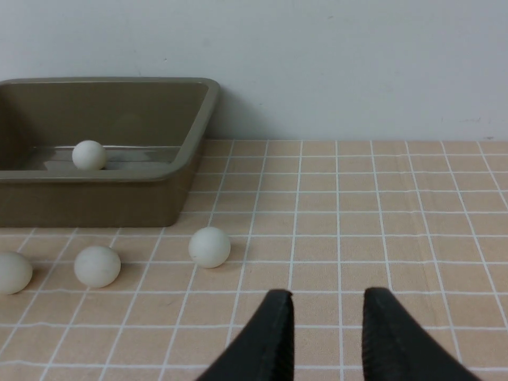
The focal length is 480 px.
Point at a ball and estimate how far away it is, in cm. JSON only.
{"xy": [7, 269], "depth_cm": 44.4}
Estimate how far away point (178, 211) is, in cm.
53.5
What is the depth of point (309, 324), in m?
0.43
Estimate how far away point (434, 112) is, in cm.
65.1
